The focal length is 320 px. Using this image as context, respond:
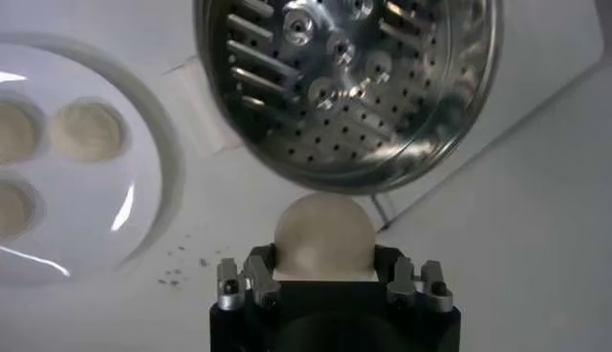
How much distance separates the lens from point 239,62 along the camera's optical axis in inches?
12.87

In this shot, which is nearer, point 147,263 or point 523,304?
point 147,263

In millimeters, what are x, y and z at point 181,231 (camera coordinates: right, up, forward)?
(-202, -81, 497)

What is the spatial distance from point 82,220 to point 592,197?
0.988 meters

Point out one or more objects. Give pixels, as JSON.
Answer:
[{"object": "bun", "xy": [324, 235]}]

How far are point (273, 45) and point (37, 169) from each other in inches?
14.48

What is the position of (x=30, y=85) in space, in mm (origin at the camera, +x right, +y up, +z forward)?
(-355, 119, 400)

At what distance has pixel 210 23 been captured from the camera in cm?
29.2

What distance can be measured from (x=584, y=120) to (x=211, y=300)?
0.807 metres

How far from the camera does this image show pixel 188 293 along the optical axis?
0.522 meters

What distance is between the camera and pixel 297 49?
0.338 m

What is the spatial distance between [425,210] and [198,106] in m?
0.456

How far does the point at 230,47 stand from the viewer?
0.321m

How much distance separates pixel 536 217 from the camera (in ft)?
2.201

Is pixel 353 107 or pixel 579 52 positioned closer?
pixel 353 107

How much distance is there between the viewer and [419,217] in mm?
590

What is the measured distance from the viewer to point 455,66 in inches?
14.15

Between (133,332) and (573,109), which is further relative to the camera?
(573,109)
